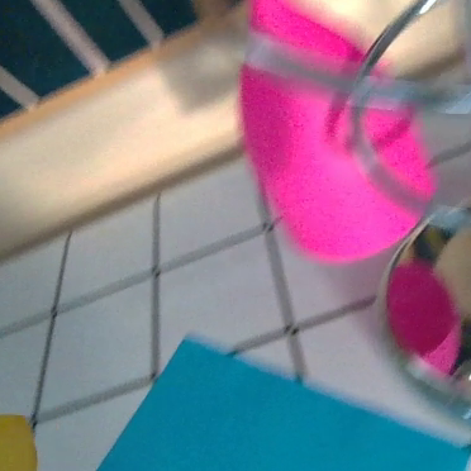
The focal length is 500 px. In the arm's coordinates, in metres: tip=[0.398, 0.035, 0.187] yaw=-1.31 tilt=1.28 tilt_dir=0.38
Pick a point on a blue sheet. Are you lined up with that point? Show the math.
Blue sheet: at (234, 460)
Going straight down, the gripper lands: below the image
Error right in the image: about -0.088 m
Error up in the image: about 0.078 m
Image right, in the arm's axes = (cos(yaw), sin(yaw)) = (cos(-1.31), sin(-1.31)) = (0.258, -0.966)
Image up, in the arm's axes = (-sin(yaw), cos(yaw)) = (0.966, 0.258)
Move = error right * image right + error up * image up = -0.088 * (0.258, -0.966) + 0.078 * (0.966, 0.258) = (0.053, 0.105) m
Goal = tip + move = (0.398, 0.035) + (0.053, 0.105) = (0.451, 0.140) m
Distance to move = sqrt(0.053^2 + 0.105^2) = 0.118 m
Lined up (within 0.02 m)? 0.118 >= 0.02, so no
